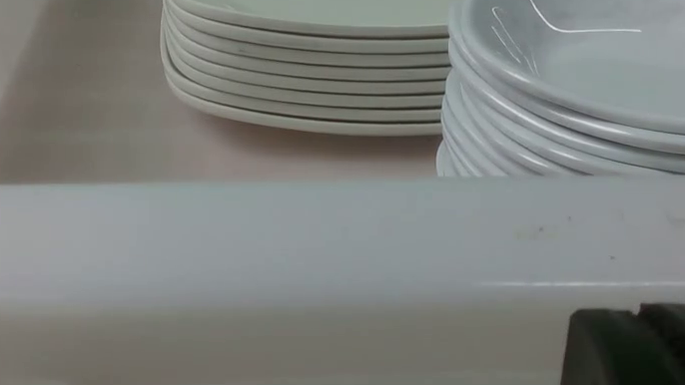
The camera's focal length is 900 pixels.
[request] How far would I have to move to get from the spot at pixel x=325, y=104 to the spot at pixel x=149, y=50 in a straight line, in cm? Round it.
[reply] Straight line: 15 cm.
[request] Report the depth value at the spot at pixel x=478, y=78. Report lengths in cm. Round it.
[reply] About 29 cm.
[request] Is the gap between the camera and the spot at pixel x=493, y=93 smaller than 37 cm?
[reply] Yes.
